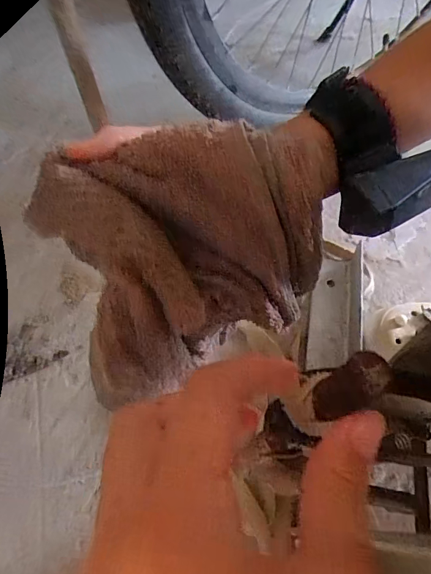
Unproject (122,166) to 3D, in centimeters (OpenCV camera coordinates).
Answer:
(-4.7, -6.0, 19.6)

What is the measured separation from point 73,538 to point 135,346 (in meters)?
0.278

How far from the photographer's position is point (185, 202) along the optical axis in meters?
0.195

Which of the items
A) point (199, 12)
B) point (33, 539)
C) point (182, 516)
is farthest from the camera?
point (199, 12)

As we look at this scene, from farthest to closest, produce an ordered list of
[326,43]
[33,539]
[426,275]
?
[326,43], [426,275], [33,539]

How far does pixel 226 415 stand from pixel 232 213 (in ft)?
0.351

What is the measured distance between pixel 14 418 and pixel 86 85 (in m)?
0.428

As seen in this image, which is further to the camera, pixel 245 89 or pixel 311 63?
pixel 311 63

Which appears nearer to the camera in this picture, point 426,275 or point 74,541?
point 74,541

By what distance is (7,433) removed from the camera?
15.48 inches

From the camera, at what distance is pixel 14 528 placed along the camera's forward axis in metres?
0.350

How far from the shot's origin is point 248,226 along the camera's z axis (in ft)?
0.653

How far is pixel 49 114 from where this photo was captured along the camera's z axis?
23.69 inches

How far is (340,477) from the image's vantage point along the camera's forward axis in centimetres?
10.6

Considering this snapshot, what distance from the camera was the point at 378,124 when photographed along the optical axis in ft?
0.779

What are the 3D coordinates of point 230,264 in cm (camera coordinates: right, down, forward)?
(0.8, -1.3, 21.3)

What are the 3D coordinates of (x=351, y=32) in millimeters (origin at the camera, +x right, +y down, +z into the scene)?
(268, -500, 767)

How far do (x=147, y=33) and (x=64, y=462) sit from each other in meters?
0.425

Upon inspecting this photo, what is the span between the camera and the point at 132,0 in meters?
0.345

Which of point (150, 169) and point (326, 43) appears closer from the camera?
point (150, 169)

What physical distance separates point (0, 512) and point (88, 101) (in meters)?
0.506

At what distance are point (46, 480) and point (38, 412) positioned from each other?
6.6 cm

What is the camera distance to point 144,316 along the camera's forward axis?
172 mm
